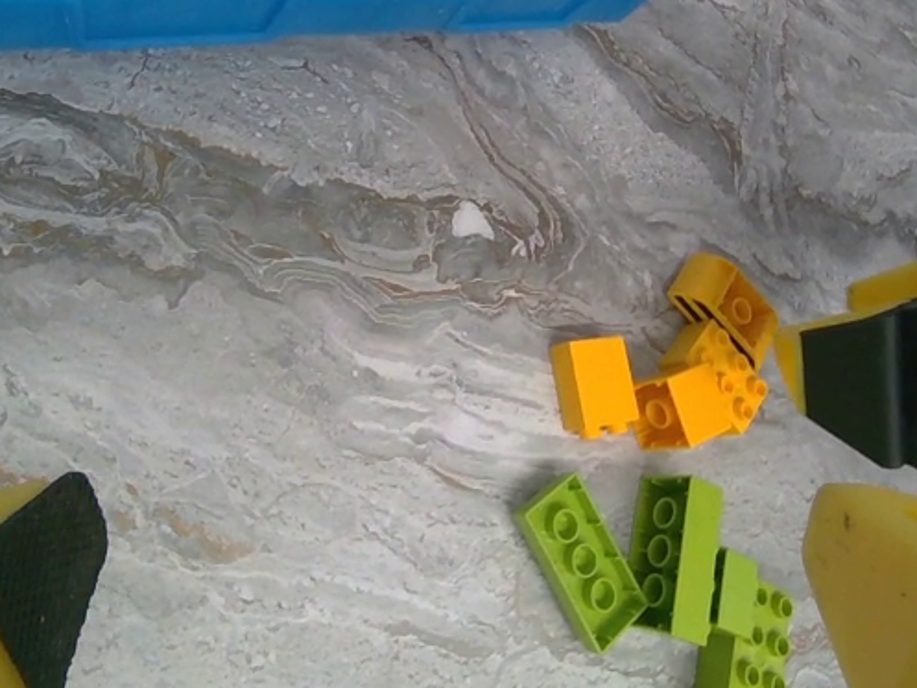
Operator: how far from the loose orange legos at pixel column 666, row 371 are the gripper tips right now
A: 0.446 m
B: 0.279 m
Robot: B
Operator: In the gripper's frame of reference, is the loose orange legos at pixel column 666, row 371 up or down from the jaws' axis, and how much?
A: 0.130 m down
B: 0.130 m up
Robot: A
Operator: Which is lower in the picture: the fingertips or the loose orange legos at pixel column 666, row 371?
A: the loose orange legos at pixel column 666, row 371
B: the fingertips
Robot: B
